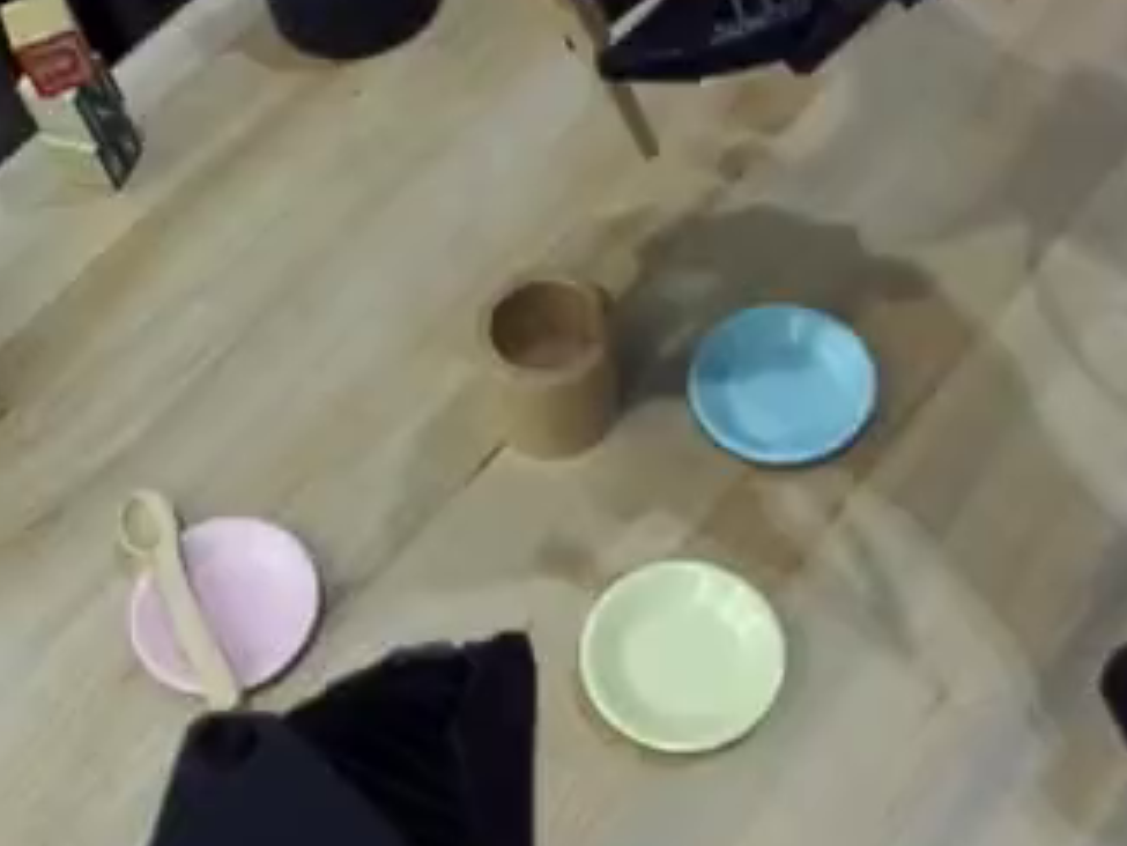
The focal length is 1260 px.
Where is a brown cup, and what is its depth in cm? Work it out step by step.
Location: (542, 331)
Endpoints: (542, 277), (559, 456)
Apparent size = √((559 - 542)² + (456 - 277)²) = 180 px
Physical size ≈ 7.4 cm
Distance = focal length × physical size / apparent size = 1260 × 7.4 / 180 = 51.8 cm
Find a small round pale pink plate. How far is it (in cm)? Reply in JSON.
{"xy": [251, 570], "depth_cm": 53.2}
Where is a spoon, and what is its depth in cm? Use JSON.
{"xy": [150, 521], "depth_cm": 55.3}
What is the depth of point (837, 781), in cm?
47.9
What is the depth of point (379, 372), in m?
0.574
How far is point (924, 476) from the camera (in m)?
0.529
